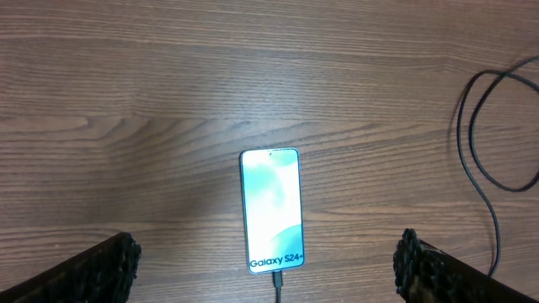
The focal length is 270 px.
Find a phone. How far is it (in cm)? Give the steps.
Position in the image: (269, 247)
Endpoints: (269, 150), (277, 270)
Span in the image = √((277 − 269)² + (270 − 150)²) = 120 px
Actual span ≈ 15.6 cm
Distance = focal length × actual span / span in the image = 270 × 15.6 / 120 = 35.1 cm
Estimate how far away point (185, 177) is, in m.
0.33
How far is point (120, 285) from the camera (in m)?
0.09
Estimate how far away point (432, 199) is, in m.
0.41
